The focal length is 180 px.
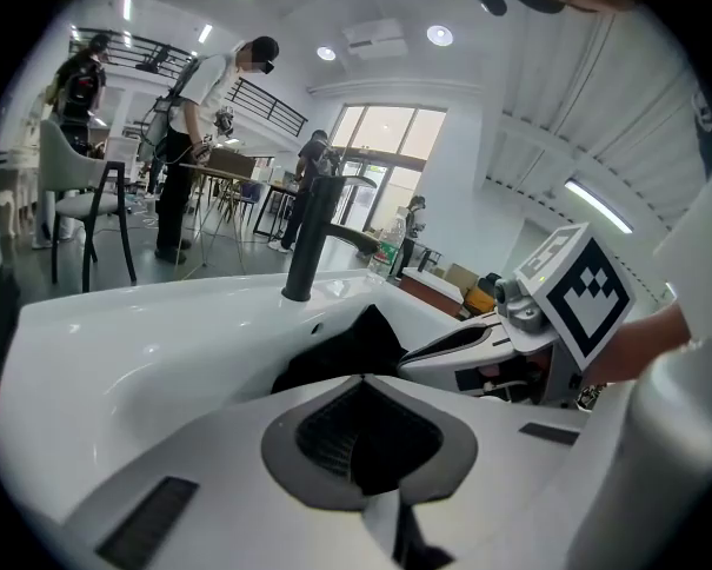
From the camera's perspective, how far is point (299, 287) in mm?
252

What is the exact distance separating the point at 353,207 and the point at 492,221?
315.2 cm

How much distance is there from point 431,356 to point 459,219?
147.53 inches

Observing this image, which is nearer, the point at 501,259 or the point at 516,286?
the point at 516,286

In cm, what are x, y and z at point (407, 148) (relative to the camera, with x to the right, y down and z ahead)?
(119.1, -318.2, 349.0)

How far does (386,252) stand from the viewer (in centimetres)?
47.1

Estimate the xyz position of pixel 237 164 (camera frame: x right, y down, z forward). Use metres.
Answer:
(-0.532, -0.543, 0.626)

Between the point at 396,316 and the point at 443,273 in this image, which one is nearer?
the point at 396,316

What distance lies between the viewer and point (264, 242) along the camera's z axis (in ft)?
6.83

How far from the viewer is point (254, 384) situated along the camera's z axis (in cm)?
17.1

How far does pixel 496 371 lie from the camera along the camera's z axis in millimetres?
98

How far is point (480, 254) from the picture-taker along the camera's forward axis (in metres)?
2.99

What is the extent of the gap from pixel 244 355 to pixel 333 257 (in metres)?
2.60

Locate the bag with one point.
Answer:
[348, 344]

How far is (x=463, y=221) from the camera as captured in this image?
303.7 cm

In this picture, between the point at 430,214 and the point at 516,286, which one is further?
the point at 430,214

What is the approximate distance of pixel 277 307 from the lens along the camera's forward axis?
223 millimetres

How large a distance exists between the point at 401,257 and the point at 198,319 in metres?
3.19
